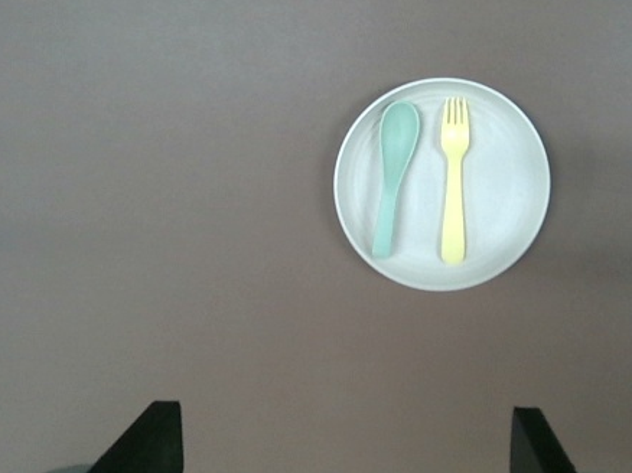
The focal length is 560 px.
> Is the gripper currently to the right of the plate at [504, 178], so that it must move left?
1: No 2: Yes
1
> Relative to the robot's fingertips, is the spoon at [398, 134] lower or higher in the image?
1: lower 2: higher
2
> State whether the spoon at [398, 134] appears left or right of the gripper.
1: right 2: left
1
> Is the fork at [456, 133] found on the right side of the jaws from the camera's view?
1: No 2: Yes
2
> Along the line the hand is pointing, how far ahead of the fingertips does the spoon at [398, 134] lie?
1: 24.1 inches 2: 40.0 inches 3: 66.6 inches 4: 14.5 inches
4
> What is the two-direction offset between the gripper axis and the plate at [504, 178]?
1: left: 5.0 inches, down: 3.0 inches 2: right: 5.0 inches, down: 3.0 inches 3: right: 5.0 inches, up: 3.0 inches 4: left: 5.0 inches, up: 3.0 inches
3
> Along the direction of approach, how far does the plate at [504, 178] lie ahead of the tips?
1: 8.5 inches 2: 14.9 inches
2
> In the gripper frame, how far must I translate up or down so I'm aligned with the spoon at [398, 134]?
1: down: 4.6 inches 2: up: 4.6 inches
2
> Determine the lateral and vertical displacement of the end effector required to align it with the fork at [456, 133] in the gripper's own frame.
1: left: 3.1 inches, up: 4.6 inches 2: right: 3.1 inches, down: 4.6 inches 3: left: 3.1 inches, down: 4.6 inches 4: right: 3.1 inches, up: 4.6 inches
4
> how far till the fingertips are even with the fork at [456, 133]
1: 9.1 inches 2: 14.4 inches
2
